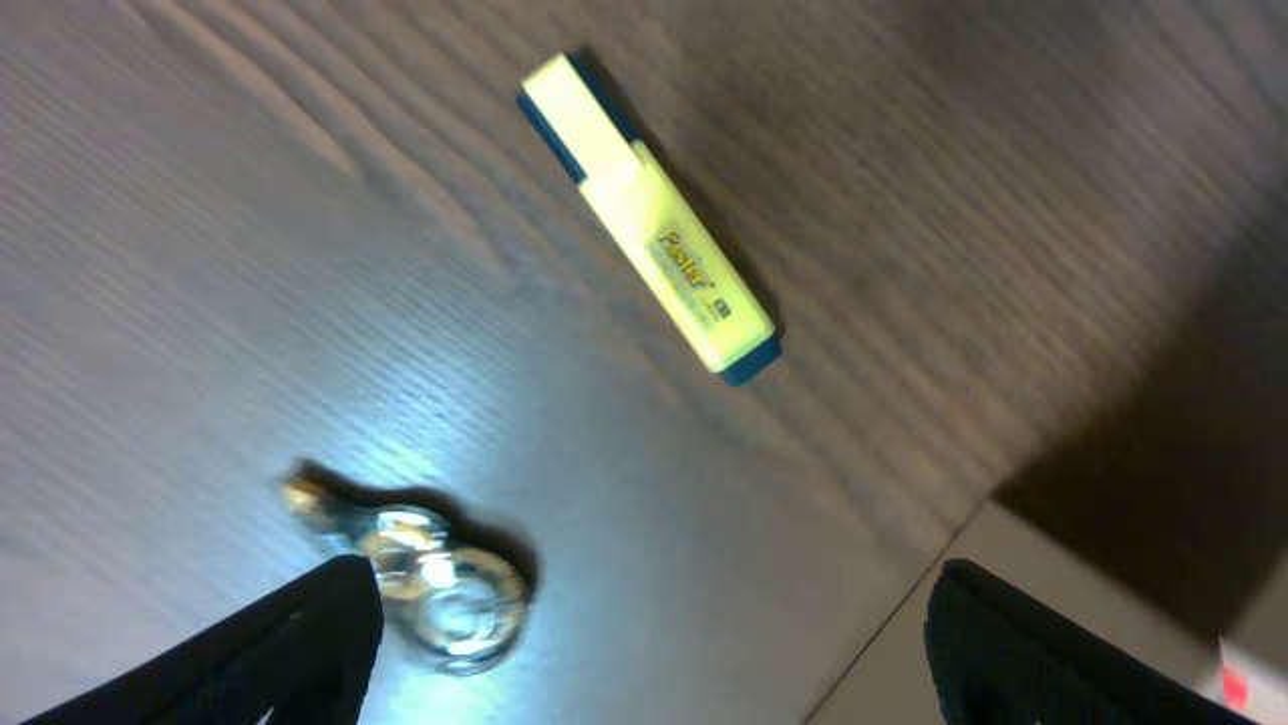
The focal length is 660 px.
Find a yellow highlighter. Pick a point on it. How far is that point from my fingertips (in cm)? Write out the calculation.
Where the fingertips would meet: pixel (642, 595), depth ≈ 9.5 cm
Yellow highlighter: pixel (588, 131), depth ≈ 19.6 cm
Forward = object depth − fingertip depth = 19.6 − 9.5 = 10.1 cm
Right of the fingertips ≈ -1.7 cm
Down from the fingertips ≈ -10.3 cm
Total distance = √(forward² + right² + down²) = √(10.1² + (-1.7)² + (-10.3)²) = 14.5 cm
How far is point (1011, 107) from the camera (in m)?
0.21
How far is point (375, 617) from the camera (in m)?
0.10
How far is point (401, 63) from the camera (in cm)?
20.6
